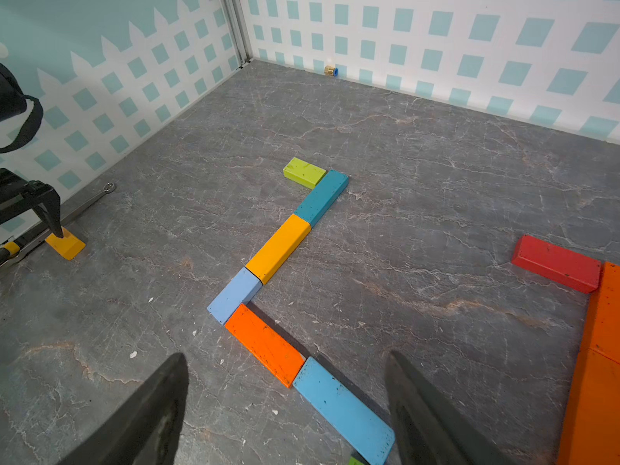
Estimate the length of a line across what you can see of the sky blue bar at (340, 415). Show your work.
True size ≈ 2.9 cm
Endpoints: (332, 425), (357, 398)
Size in the image = √((357 - 332)² + (425 - 398)²) = 37 px
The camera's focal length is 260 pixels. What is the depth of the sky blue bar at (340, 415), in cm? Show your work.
Distance = focal length × true size / size in the image = 260 × 2.9 / 37 = 20.4 cm
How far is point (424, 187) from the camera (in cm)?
34.7
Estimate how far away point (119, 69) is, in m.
0.525
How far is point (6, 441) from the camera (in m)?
0.267
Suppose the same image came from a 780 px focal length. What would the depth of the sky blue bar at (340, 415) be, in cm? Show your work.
Distance = focal length × true size / size in the image = 780 × 2.9 / 37 = 61.1 cm
